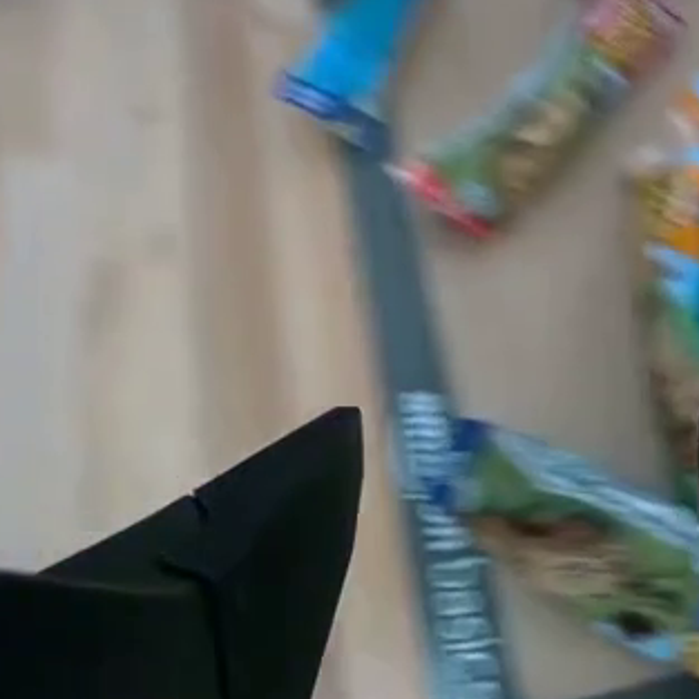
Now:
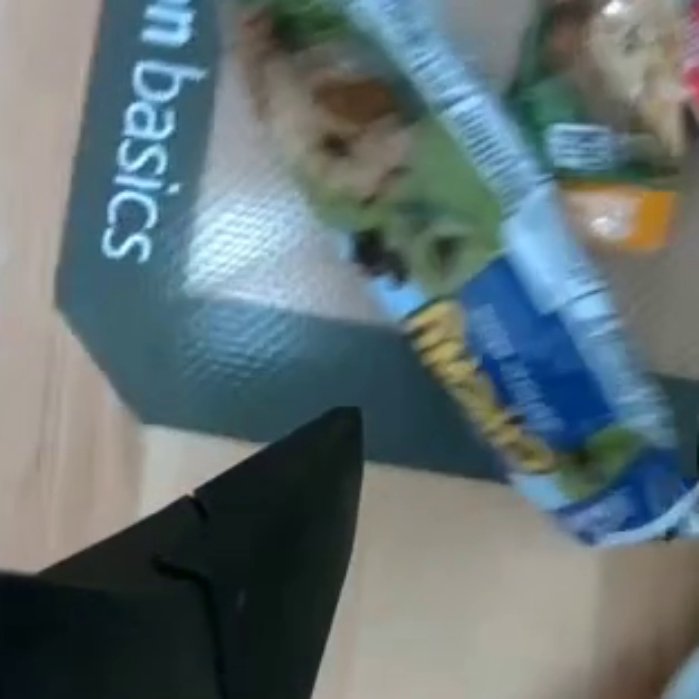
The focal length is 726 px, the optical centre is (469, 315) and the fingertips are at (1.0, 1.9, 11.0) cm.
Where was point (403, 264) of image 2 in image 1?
[653, 622]
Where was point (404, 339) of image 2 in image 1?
[688, 679]
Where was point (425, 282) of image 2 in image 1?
[675, 626]
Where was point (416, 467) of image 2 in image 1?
out of view
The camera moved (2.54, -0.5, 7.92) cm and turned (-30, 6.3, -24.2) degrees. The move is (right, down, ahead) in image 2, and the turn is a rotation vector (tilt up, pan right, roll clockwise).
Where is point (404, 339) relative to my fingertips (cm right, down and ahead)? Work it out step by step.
Match in image 1: (688, 679)
Lens distortion: small
Without the rotation = (688, 679) rotated by (30, -6.3, 24.2) degrees = (512, 312)
Shift in x = 512 − 404 = 108 px
Pixels from centre = 512 − 469 = 43 px
Depth = (focal length × move right − pixels from centre × move ahead) / shift = (726 × 2.54 − 43 × 7.92) / 108 = (1844.04 − 340.56) / 108 = 1503.48 / 108 = 13.9 cm
Right of the camera = (x − centre x) × depth / focal length = (404 − 469) × 13.9 / 726 = -1.2 cm
Down from the camera = (y − centre y) × depth / focal length = (339 − 315) × 13.9 / 726 = 0.5 cm
Offset = (right, down, depth) − fingertips = (-1.2, 0.5, 13.9) − (1.0, 1.9, 11.0) = (-2.2, -1.4, 2.9) cm
Between the fingers? no
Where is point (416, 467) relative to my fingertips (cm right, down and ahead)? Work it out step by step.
Match in image 1: out of view, so can't triangulate
Depth ≈ 14.6 cm
Right of the camera = (x − centre x) × depth / focal length = (416 − 469) × 14.6 / 726 = -1.1 cm
Down from the camera = (y − centre y) × depth / focal length = (467 − 315) × 14.6 / 726 = 3.1 cm
Offset = (right, down, depth) − fingertips = (-1.1, 3.1, 14.6) − (1.0, 1.9, 11.0) = (-2.1, 1.2, 3.6) cm
Between the fingers? no
